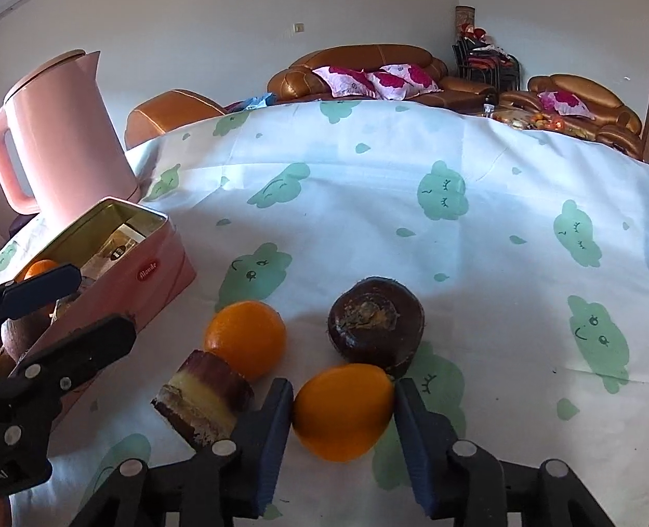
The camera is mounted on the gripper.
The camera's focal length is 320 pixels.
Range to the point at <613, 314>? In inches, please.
About 5.4 in.
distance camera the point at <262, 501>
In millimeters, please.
62 mm, roughly.
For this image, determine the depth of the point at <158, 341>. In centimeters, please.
Around 17.2 cm.
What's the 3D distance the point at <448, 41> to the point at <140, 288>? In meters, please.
approx 4.441 m
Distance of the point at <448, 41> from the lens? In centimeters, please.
Roughly 312.1 cm.
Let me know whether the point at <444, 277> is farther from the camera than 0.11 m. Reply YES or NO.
YES
